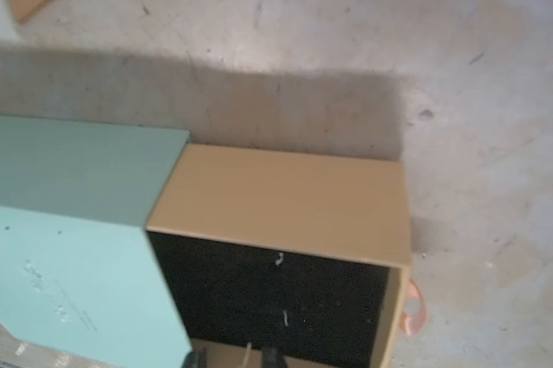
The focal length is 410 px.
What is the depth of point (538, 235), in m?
0.120
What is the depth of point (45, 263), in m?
0.127
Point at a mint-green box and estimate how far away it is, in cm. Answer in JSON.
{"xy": [27, 198], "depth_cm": 11.5}
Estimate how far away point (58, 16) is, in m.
0.118
